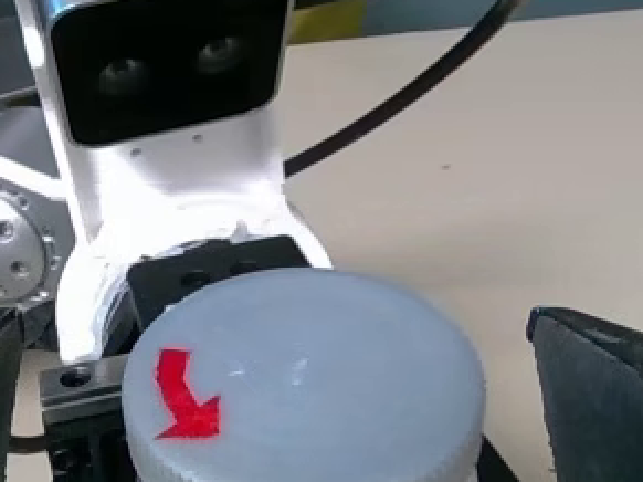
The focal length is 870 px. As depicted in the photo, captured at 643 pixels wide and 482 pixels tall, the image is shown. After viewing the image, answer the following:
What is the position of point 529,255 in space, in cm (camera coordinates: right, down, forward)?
(10.4, 0.8, 46.2)

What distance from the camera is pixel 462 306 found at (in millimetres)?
428

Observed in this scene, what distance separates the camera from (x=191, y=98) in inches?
6.77

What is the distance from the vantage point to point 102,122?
0.168m

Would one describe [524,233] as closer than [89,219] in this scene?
No

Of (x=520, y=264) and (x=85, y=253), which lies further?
(x=520, y=264)

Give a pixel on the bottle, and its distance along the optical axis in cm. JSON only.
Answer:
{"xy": [301, 478], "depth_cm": 10.7}

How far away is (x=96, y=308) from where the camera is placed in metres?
0.183

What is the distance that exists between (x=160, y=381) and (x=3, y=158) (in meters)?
0.135

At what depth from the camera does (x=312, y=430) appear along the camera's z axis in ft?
0.374

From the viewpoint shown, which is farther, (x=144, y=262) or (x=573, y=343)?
(x=144, y=262)

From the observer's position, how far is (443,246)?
1.555 ft

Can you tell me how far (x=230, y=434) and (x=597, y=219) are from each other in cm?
41.1

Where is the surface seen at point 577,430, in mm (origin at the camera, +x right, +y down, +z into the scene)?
(32, 24, 113)

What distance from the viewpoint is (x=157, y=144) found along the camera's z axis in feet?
0.603

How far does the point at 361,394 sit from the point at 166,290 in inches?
2.67

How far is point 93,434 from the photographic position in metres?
0.151
